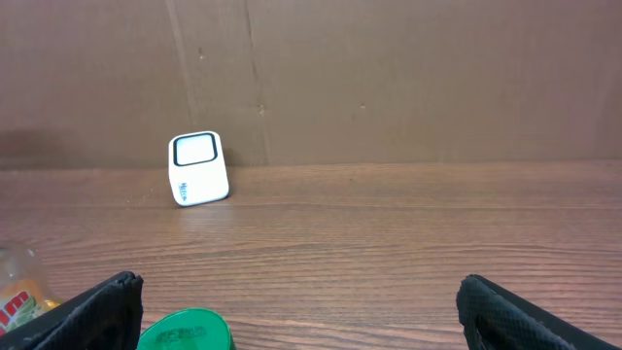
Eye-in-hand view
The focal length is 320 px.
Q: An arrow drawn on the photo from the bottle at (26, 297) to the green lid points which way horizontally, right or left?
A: right
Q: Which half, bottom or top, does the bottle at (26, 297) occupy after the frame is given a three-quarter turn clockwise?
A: bottom
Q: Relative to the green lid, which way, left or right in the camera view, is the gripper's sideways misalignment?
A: right
